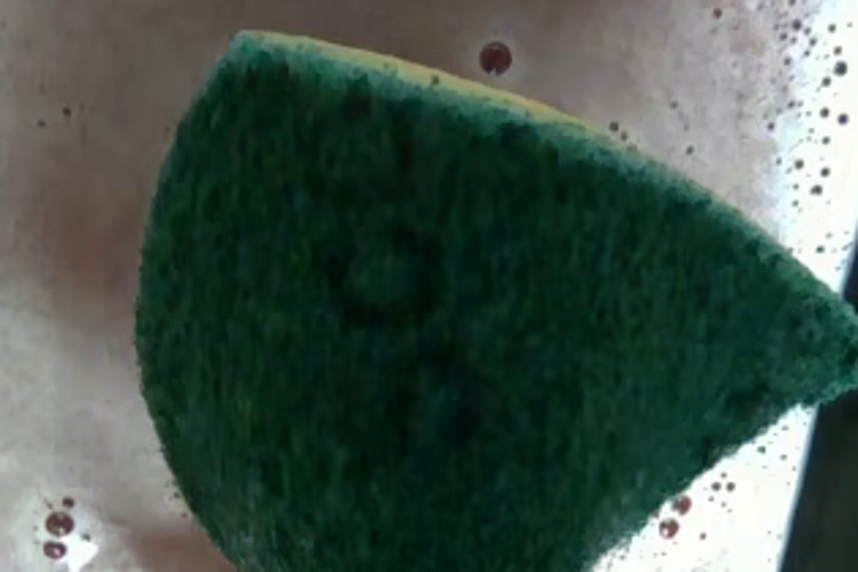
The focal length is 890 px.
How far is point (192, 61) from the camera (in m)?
0.119
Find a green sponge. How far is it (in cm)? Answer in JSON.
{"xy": [472, 328], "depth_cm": 7.4}
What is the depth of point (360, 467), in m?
0.076
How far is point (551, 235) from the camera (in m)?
0.075
